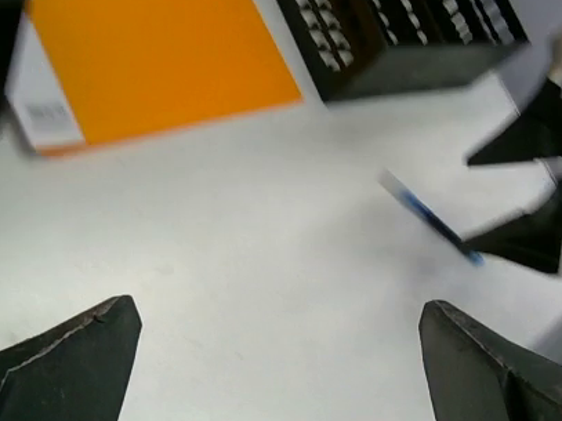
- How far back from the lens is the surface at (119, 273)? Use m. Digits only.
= 0.34
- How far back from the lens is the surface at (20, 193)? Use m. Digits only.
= 0.33
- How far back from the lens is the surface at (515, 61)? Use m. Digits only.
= 0.76
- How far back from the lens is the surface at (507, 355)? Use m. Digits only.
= 0.10
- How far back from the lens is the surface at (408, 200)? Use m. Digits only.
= 0.53
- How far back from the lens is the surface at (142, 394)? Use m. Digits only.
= 0.32
